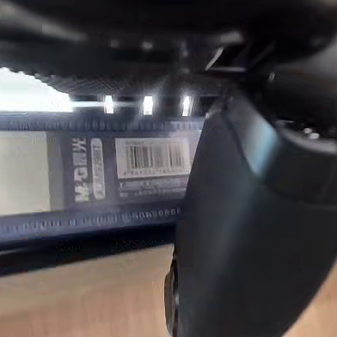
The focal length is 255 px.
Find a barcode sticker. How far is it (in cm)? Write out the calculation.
Position in the image: (150, 160)
Edge pixels: (152, 137), (154, 177)
Span in pixels = √((154 - 152)² + (177 - 137)²) = 40 px
Real span ≈ 1.3 cm
Distance = focal length × real span / span in pixels = 255 × 1.3 / 40 = 8.3 cm
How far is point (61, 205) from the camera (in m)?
0.078
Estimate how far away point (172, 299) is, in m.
0.074
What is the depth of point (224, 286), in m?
0.056
